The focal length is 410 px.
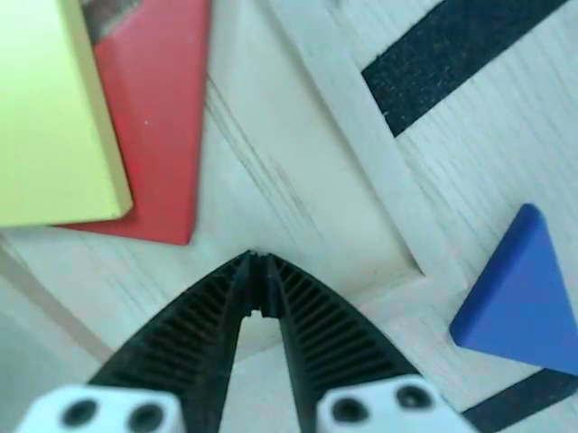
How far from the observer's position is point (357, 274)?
124mm

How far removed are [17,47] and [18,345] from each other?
0.329ft

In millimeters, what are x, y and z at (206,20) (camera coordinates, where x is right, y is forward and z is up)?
(-17, 90, 42)

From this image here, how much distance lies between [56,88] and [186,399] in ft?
0.223

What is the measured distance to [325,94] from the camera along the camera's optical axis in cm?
10.0

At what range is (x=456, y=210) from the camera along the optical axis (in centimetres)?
11.4

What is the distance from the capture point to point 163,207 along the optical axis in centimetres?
10.7

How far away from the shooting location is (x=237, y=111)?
103 millimetres

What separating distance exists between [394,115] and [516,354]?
84mm

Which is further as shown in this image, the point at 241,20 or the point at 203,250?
the point at 203,250

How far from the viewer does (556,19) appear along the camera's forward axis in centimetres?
9.4

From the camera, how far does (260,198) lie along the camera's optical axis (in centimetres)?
11.3

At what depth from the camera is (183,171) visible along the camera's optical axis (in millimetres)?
103

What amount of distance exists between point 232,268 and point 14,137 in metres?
0.060

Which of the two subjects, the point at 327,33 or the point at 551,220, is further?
the point at 551,220

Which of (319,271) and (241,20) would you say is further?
(319,271)

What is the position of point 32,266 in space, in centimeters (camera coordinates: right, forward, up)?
(-7.5, 12.3, -1.6)

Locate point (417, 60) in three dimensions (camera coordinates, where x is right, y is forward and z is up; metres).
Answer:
(0.032, 0.097, 0.036)

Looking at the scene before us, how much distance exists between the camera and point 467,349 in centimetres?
13.7

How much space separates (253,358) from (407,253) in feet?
0.203

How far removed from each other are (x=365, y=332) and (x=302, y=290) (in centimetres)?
2.1
